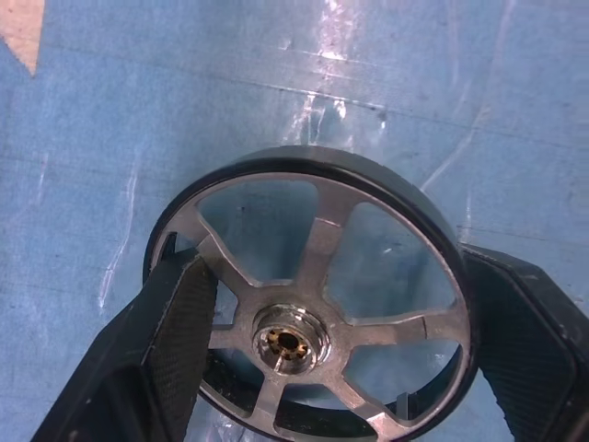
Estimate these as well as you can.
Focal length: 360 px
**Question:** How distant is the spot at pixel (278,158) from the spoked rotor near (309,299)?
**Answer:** 1.3 inches

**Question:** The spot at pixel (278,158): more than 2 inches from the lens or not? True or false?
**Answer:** True

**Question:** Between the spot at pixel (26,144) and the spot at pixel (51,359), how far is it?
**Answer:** 2.8 inches

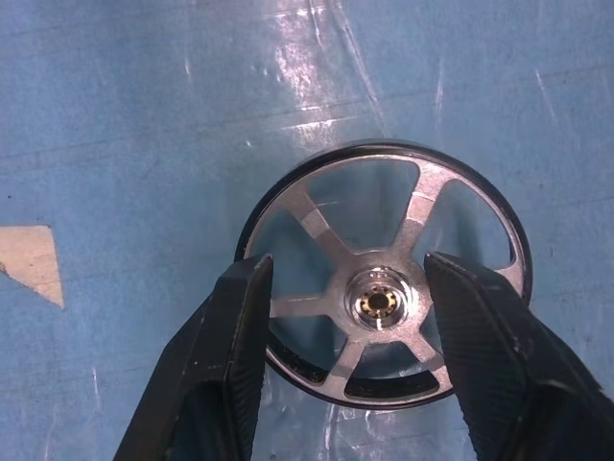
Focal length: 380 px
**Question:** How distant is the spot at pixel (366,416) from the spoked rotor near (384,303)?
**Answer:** 1.9 inches

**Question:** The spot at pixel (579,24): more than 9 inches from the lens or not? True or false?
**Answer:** False

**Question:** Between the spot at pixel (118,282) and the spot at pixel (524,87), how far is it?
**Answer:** 6.0 inches

